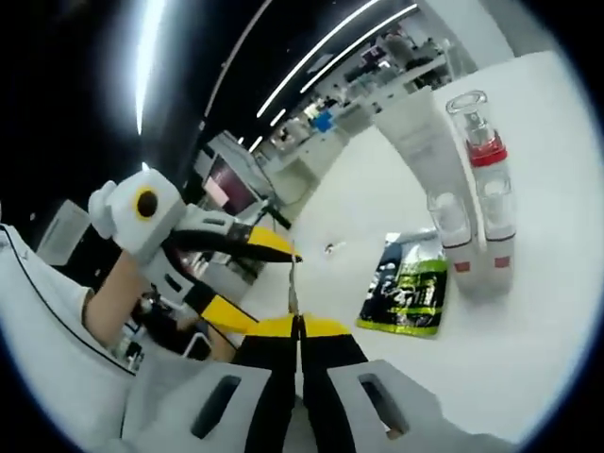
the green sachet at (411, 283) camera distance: 21.7 cm
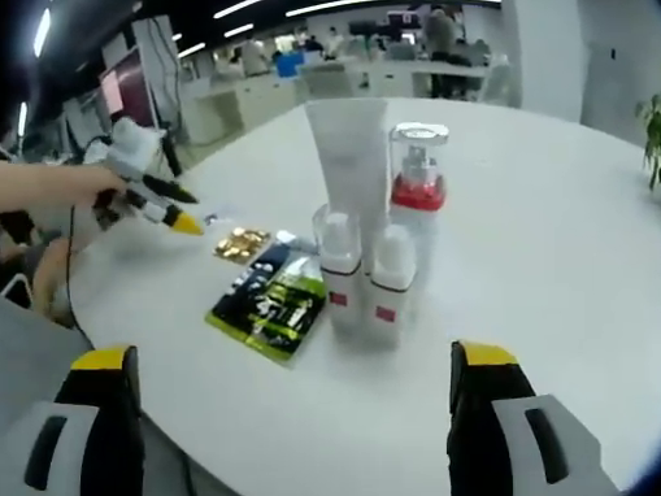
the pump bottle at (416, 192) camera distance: 17.7 cm
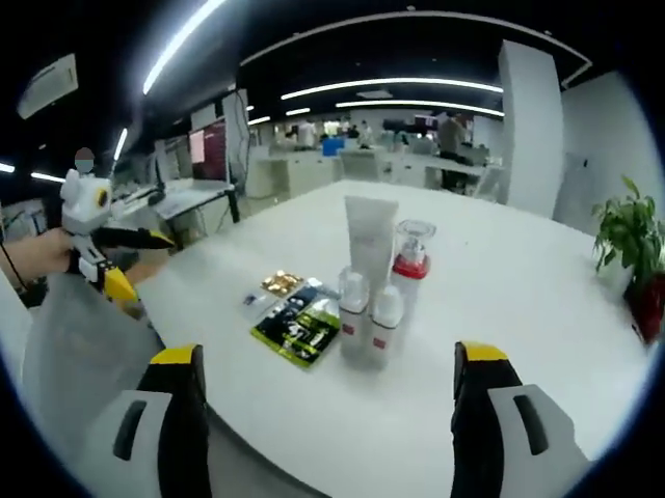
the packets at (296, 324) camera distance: 31.9 cm
